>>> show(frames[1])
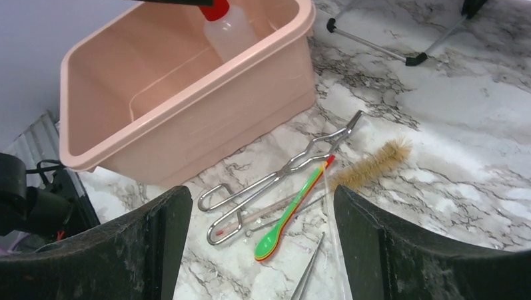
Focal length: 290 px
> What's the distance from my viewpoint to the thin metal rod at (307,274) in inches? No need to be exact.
12
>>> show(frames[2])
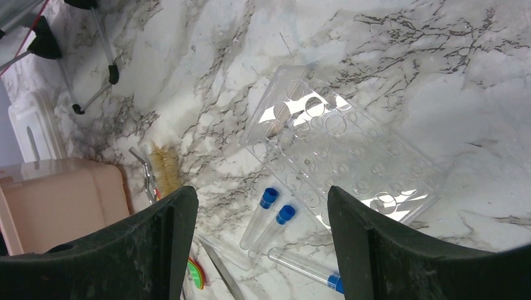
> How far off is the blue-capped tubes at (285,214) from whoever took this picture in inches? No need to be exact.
10
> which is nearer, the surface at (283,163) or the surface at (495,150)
surface at (495,150)
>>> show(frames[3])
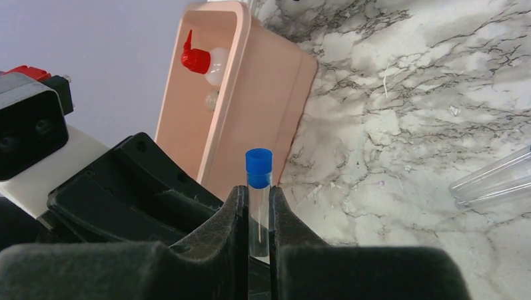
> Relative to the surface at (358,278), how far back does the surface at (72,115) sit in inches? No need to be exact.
24
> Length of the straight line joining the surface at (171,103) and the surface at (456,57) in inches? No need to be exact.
16
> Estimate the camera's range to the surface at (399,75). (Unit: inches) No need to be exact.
12
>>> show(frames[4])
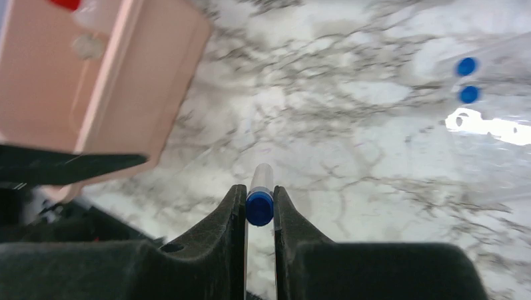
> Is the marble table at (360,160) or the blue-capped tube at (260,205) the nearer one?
blue-capped tube
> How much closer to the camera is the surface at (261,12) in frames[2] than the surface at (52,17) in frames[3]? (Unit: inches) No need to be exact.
14
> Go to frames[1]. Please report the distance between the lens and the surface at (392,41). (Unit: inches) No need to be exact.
15
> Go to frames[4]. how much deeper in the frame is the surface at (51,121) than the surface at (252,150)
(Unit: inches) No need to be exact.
3
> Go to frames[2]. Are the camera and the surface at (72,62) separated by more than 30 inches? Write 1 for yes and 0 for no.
0
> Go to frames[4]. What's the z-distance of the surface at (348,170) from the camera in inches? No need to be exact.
13
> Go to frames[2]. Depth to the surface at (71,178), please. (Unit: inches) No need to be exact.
15
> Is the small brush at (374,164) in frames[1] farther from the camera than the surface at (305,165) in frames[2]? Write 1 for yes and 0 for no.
1
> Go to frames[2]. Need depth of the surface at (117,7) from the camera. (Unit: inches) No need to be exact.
14
